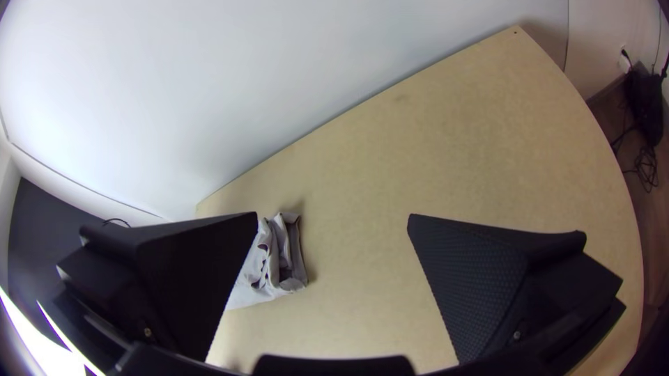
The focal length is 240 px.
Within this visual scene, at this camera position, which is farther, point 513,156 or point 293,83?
point 293,83

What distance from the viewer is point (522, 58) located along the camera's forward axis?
300 mm

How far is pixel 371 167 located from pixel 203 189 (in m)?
0.641

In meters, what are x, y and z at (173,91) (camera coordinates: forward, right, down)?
(0.424, -0.348, -0.148)

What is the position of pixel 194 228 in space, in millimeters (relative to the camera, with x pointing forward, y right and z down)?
(62, -42, 21)

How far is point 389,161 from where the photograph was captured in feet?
1.357

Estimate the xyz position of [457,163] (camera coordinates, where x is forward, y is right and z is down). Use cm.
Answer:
(33.3, 19.0, 0.7)

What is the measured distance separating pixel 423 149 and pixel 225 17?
1.333 ft

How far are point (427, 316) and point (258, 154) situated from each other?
573 mm

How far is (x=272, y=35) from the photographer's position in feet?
1.244

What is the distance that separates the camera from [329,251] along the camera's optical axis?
418 millimetres

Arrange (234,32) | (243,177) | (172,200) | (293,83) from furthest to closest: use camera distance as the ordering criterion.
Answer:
(172,200) > (243,177) > (293,83) > (234,32)

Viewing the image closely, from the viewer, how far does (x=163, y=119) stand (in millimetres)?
477

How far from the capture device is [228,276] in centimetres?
7.6

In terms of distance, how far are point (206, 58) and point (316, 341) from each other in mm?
577

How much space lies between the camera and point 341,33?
1.297 feet

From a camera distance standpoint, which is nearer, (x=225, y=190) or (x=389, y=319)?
(x=389, y=319)

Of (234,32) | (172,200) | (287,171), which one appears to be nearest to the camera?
(234,32)

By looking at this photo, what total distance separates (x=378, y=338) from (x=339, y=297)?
0.336 ft

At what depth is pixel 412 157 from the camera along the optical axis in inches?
15.25

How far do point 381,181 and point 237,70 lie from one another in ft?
1.144

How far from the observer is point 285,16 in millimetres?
350

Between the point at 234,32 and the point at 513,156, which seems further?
the point at 234,32
